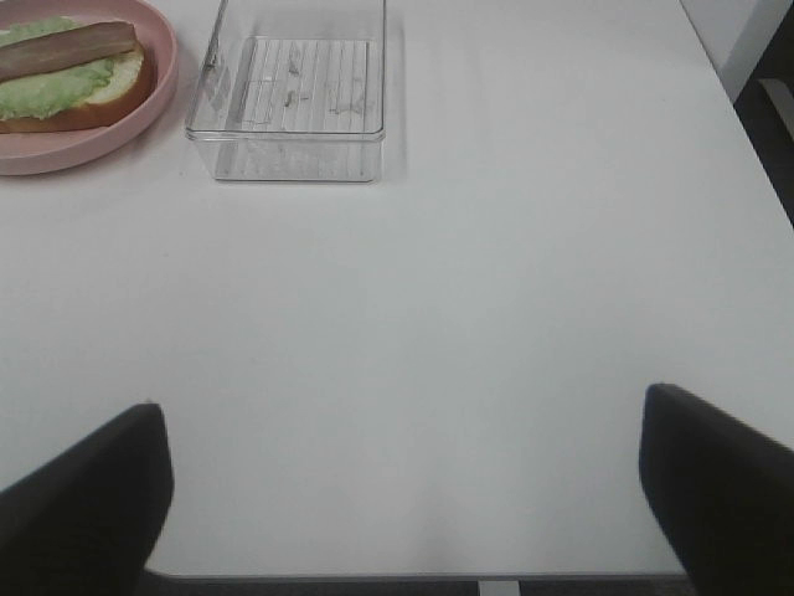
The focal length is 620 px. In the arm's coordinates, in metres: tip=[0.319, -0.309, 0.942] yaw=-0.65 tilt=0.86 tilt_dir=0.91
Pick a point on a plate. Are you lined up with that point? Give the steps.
Plate: pixel (31, 152)
Going straight down, the gripper lands at: (379, 546)
Gap right in the image ≈ -0.253 m
Gap up in the image ≈ 0.265 m
Image right, in the arm's axes = (cos(yaw), sin(yaw)) = (cos(-0.65), sin(-0.65)) = (0.796, -0.605)
Image up, in the arm's axes = (-sin(yaw), cos(yaw)) = (0.605, 0.796)
Move = gap right × image right + gap up × image up = -0.253 × (0.796, -0.605) + 0.265 × (0.605, 0.796) = (-0.041, 0.364) m
Goal = tip + move = (0.319, -0.309) + (-0.041, 0.364) = (0.278, 0.055) m
Length of the move = √((-0.041)² + 0.364²) = 0.366 m
Lined up (within 0.02 m)? 0.366 ≥ 0.02, so no
